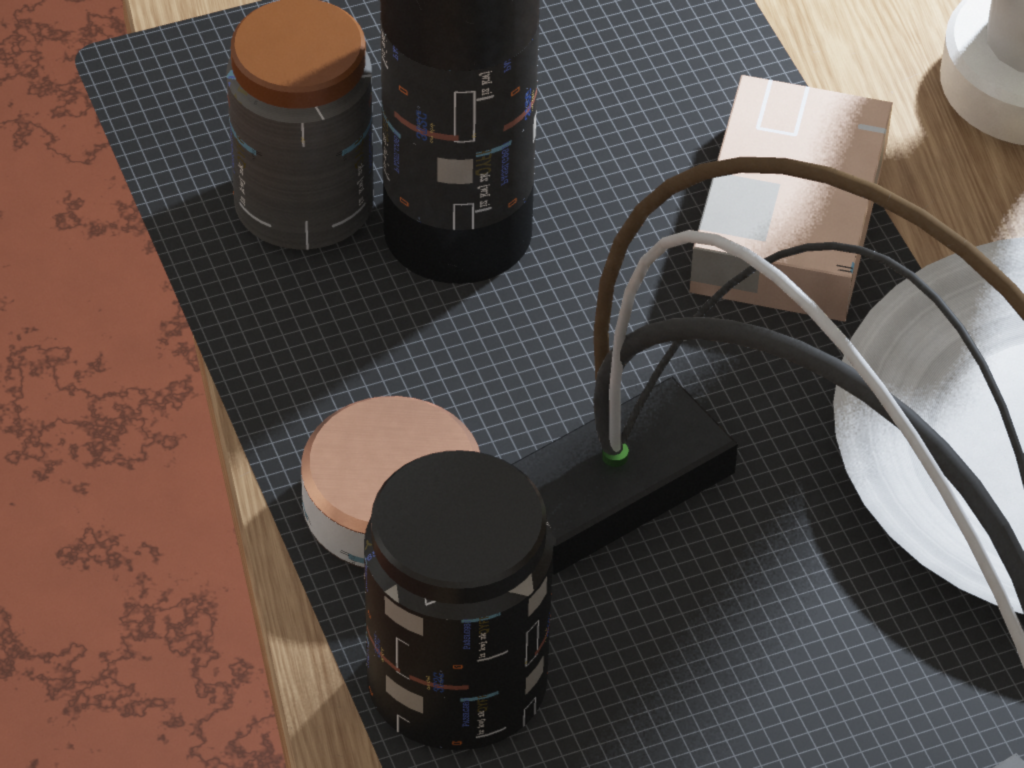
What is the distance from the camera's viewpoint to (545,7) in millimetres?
1919

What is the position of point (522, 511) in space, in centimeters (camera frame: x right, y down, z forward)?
(0.5, 5.5, 153.6)

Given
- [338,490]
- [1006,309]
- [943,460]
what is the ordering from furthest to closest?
1. [1006,309]
2. [338,490]
3. [943,460]

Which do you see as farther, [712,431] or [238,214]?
[238,214]

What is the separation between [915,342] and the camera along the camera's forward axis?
68.88 inches

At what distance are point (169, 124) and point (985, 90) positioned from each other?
0.425m

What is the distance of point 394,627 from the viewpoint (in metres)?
1.544

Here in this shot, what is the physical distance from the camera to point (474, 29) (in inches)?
65.11

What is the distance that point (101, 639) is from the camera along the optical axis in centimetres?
262.7

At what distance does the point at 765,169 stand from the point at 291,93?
29.4 centimetres

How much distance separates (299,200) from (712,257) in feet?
0.680

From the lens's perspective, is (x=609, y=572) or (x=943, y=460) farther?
(x=609, y=572)

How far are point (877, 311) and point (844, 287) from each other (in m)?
0.021

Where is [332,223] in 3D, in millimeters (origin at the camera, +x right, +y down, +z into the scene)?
(-90, -81, 1784)

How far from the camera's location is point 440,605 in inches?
59.94

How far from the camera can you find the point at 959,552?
166.5cm

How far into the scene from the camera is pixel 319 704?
5.316ft
